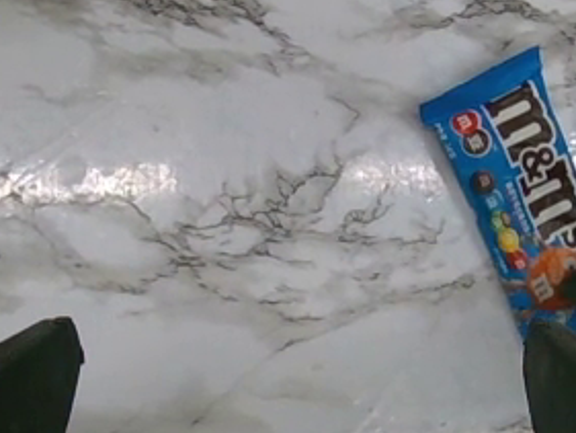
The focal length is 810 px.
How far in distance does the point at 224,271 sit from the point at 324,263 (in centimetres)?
4.6

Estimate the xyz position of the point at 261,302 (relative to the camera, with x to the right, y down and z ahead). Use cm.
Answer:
(-1.2, 3.9, 36.3)

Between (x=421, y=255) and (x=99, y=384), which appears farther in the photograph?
(x=421, y=255)

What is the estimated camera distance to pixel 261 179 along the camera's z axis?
0.37m

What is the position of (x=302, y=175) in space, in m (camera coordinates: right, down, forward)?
(0.007, -0.019, 0.369)

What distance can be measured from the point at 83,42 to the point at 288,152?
10.2 cm

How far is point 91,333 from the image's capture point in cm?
35.1

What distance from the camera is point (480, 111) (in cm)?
36.7

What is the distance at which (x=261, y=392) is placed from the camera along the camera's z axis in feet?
1.18

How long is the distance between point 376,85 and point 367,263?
3.29 inches

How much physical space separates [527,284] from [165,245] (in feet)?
0.55

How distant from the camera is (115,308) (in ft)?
1.16

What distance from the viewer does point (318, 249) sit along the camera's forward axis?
368mm

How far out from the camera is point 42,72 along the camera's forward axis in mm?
354

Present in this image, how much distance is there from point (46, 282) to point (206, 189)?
3.12 inches

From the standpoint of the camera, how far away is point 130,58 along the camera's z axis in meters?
0.36

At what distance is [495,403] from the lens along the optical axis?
37.7 centimetres

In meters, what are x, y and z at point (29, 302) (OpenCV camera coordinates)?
(-0.110, 0.037, 0.347)

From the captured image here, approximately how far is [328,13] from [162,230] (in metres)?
0.13
